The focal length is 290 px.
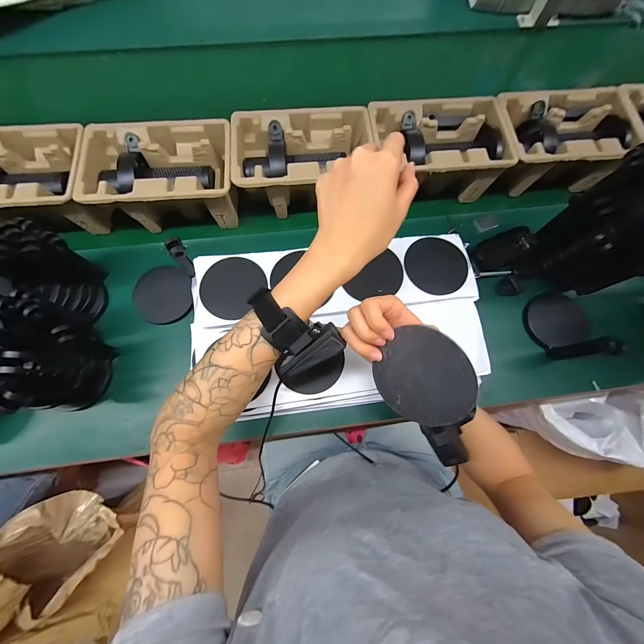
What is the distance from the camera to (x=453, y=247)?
1.467ft

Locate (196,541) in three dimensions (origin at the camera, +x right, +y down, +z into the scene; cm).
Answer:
(-9.5, 16.6, 22.0)

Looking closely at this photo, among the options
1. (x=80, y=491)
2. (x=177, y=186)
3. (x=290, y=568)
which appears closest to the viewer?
(x=290, y=568)

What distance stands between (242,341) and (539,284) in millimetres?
509

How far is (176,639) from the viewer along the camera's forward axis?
181 mm

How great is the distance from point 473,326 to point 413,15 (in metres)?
0.957

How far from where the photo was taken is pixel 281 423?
2.458ft

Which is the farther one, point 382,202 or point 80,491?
point 80,491

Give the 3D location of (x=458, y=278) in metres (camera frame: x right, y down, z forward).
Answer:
(0.203, -0.065, 0.433)

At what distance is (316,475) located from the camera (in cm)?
46.8

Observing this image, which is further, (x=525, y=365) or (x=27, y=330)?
(x=525, y=365)

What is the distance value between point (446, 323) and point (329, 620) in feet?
1.169

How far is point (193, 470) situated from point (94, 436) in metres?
0.310

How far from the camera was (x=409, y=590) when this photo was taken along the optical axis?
21.4 centimetres

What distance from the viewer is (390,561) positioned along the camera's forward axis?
23.5 centimetres

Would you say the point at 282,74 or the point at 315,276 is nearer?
the point at 315,276

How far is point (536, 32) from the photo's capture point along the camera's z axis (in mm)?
703

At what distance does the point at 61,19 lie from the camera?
0.697 meters

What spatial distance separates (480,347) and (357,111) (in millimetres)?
428

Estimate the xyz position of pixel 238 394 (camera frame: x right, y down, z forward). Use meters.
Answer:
(-0.078, 0.068, 0.271)

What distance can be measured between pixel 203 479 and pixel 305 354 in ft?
0.459

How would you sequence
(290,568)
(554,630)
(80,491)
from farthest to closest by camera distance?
1. (80,491)
2. (290,568)
3. (554,630)

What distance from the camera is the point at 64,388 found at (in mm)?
391
